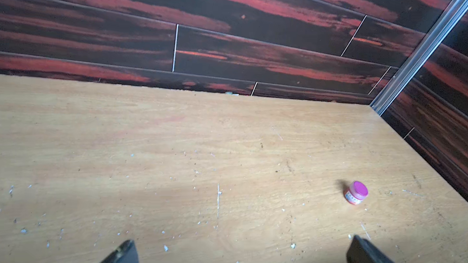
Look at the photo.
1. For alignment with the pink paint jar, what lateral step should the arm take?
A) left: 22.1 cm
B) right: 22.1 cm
B
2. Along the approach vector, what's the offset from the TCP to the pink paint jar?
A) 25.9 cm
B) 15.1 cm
A
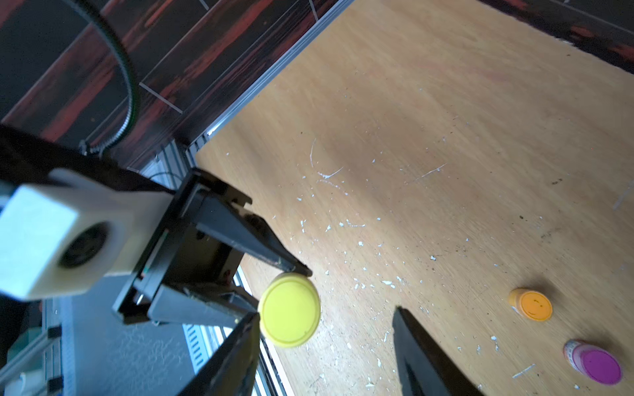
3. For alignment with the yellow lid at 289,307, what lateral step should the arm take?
left: 1.7 cm
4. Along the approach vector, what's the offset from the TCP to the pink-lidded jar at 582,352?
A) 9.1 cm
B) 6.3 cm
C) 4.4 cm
A
